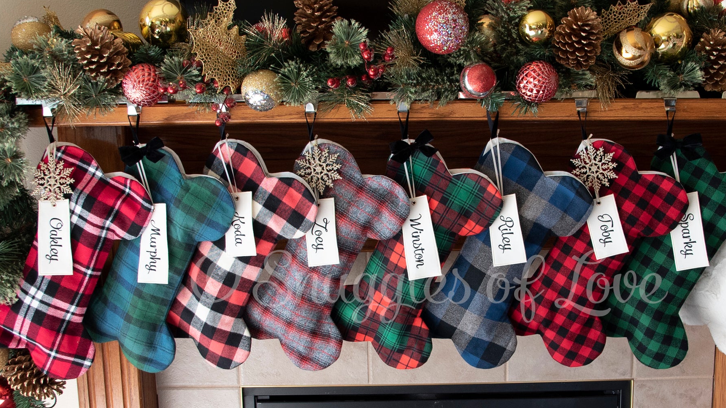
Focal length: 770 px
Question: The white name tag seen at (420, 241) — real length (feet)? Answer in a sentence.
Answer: Lengthwise, the white name tag seen at (420, 241) comes in at around 0.5 feet.

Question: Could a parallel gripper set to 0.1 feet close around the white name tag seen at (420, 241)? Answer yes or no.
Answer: No.

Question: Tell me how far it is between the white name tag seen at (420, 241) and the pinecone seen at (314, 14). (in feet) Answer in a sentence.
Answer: Measured point to point, the white name tag seen at (420, 241) and the pinecone seen at (314, 14) are 1.4 feet apart.

